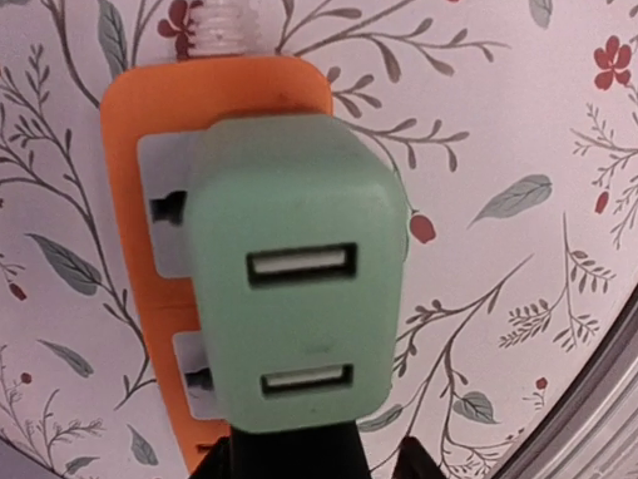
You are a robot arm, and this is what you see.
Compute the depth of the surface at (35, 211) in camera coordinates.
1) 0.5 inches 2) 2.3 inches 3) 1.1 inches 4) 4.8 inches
4)
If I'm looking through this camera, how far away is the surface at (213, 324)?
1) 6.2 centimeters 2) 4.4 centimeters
1)
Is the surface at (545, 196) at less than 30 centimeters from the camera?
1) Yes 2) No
1)
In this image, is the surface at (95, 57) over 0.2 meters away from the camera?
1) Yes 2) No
2)
